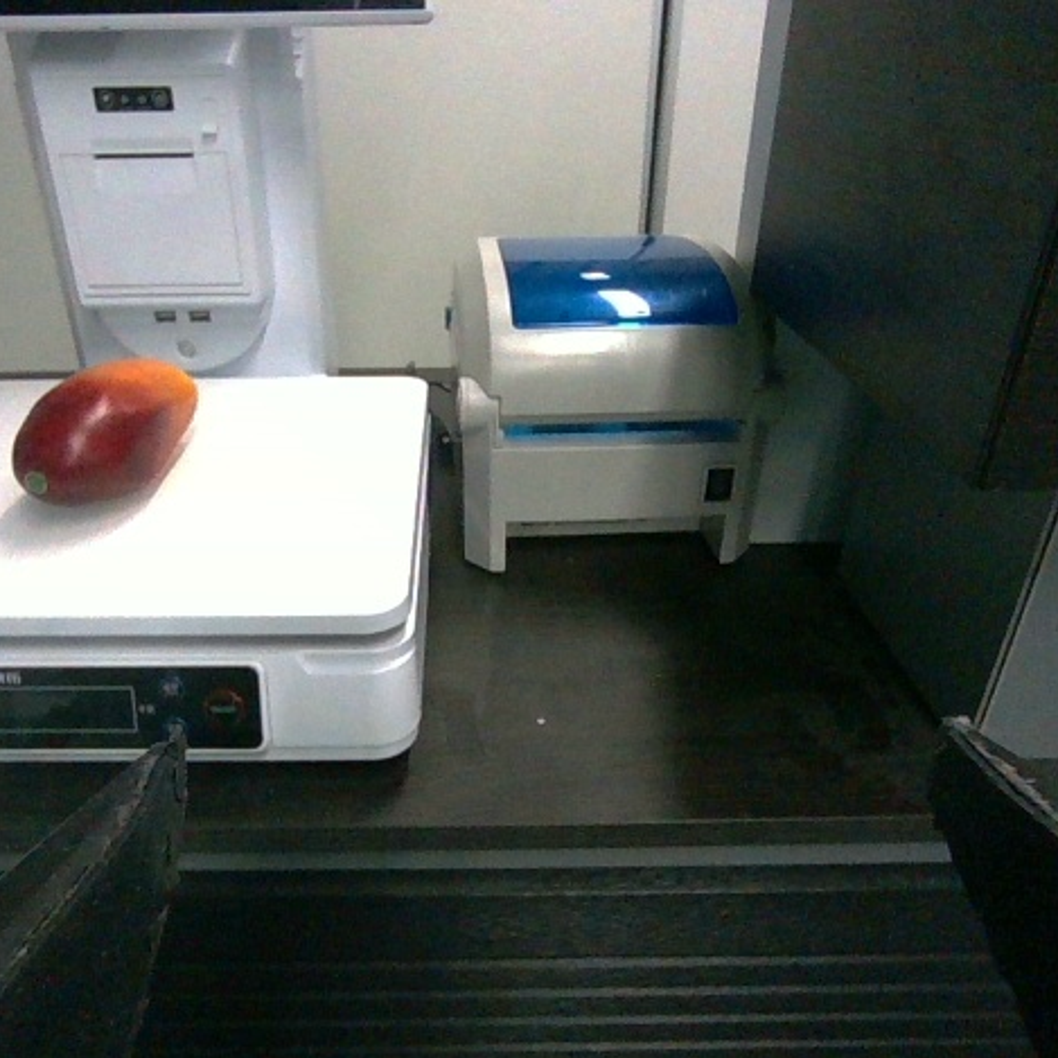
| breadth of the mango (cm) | 8.7 |
